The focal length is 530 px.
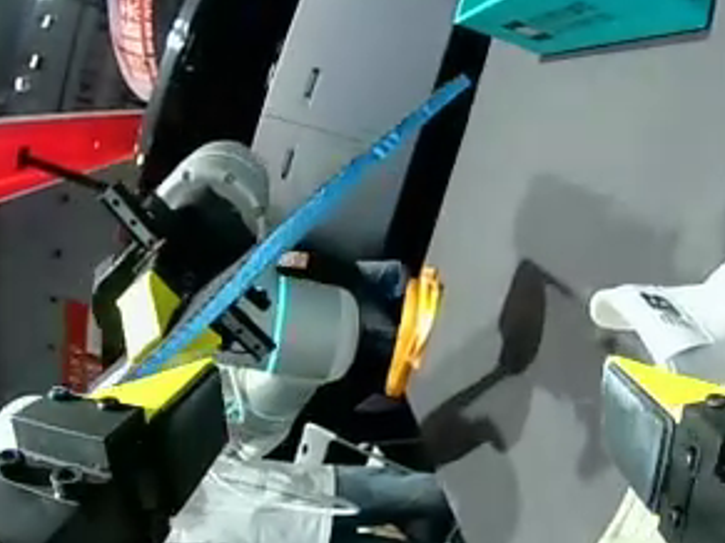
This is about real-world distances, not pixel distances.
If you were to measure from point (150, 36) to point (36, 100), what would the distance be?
5.765 feet

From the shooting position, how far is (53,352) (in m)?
6.163

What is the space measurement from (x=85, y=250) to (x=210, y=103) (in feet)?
14.838

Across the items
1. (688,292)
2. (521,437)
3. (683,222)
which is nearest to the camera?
(688,292)

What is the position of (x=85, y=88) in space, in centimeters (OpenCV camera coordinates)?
(-362.5, -219.0, 585.1)

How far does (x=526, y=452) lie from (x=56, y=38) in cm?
706.3

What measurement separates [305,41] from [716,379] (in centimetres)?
253.6

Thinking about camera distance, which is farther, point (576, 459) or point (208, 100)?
point (208, 100)

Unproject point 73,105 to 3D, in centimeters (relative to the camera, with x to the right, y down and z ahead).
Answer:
(-381.5, -197.8, 590.0)

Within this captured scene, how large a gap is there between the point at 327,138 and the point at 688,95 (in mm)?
2277

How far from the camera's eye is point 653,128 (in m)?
0.417

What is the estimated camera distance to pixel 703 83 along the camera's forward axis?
1.149 ft

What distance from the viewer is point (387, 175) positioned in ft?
8.629

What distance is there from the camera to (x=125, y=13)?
530.7cm

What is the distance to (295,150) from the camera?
2544mm

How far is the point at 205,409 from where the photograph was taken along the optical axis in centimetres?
10.9

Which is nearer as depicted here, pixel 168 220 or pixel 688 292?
pixel 688 292

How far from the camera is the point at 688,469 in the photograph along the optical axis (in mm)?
68

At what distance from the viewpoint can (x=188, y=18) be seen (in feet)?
7.643

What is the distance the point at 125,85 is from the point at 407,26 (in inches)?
193.21

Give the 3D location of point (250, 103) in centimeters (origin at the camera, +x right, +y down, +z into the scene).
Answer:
(-57.2, -82.4, 250.7)

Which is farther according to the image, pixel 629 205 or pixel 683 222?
pixel 629 205

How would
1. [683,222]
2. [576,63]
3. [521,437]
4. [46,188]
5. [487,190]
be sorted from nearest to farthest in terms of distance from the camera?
[683,222], [521,437], [576,63], [487,190], [46,188]
